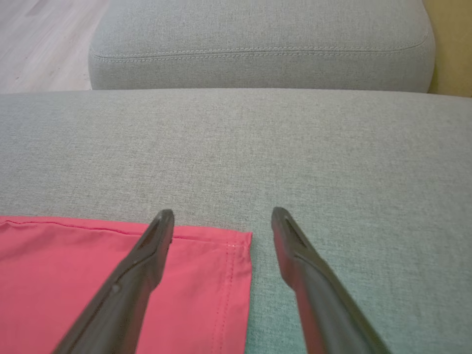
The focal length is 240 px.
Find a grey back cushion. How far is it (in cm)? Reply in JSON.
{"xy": [258, 44], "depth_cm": 32.9}
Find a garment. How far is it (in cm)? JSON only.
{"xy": [50, 280], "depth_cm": 16.1}
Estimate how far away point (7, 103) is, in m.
0.290
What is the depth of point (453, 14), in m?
0.316
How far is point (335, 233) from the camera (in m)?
0.160
